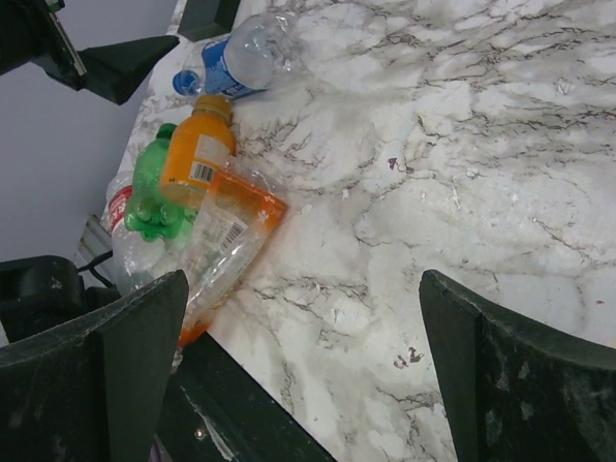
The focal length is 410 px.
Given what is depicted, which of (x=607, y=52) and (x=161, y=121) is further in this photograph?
(x=161, y=121)

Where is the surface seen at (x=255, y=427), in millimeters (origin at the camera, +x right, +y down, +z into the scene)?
(-44, 164, 339)

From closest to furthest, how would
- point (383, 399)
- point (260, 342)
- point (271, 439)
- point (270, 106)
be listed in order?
point (383, 399), point (271, 439), point (260, 342), point (270, 106)

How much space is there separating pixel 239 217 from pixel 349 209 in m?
0.108

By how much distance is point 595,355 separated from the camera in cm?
6.9

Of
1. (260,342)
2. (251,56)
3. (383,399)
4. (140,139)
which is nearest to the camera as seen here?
(383,399)

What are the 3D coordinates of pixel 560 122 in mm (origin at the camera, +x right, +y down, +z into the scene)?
(143, -62, 224)

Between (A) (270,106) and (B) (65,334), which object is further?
(A) (270,106)

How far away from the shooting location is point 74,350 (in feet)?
0.274

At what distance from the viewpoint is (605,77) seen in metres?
0.213

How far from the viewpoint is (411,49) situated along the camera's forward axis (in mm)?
306

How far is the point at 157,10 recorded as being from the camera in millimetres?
666

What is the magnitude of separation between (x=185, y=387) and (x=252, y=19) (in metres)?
0.372

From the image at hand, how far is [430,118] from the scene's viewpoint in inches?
11.14

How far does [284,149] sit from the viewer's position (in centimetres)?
38.6

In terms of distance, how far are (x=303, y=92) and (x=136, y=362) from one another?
0.323 meters

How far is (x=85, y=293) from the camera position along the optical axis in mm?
450

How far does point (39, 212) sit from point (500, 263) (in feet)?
2.244

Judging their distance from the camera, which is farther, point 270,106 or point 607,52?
point 270,106

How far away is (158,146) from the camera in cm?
46.3

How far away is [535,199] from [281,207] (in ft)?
0.649

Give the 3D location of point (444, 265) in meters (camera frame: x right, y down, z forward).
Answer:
(0.087, 0.022, 0.254)

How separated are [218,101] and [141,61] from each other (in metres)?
0.111
